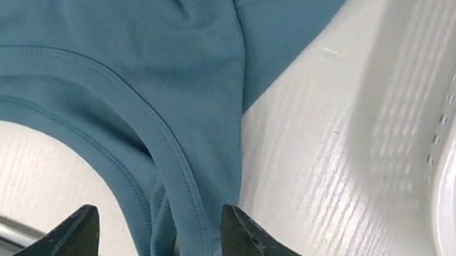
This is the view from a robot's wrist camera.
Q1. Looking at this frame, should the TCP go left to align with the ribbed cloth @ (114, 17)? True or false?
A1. true

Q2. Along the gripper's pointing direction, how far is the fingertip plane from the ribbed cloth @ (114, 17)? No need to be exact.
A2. 14 centimetres

